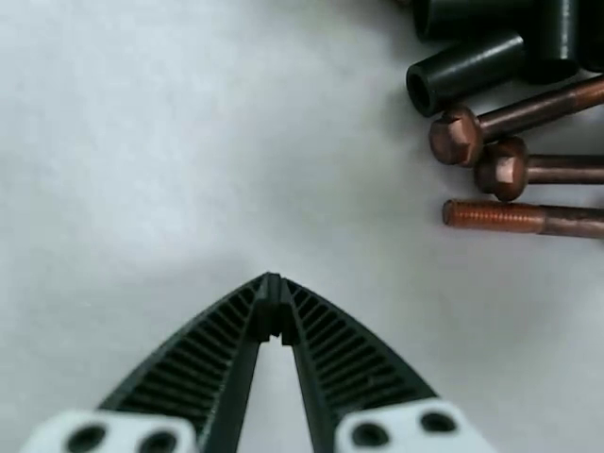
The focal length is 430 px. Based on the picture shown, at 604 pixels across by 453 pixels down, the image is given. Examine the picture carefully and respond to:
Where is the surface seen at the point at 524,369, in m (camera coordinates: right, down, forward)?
(0.073, 0.047, 0.141)

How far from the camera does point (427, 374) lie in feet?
0.462

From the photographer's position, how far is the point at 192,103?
152 millimetres

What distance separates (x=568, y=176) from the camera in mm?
140

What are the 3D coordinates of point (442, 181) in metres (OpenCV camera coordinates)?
(0.049, -0.016, 0.149)

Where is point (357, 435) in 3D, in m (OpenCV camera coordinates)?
(0.009, 0.035, 0.071)

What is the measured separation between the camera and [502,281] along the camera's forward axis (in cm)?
14.5

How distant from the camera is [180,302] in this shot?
0.142 metres

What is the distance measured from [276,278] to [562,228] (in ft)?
0.315

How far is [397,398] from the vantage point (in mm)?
81

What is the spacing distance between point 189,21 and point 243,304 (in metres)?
0.107

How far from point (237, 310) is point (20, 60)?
0.124 meters

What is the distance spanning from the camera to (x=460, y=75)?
13.9cm

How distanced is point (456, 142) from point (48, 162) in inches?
5.40

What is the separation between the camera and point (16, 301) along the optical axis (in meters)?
0.141

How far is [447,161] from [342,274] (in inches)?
2.04

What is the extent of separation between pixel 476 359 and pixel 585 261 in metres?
0.051

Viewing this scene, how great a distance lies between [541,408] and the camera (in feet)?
0.457
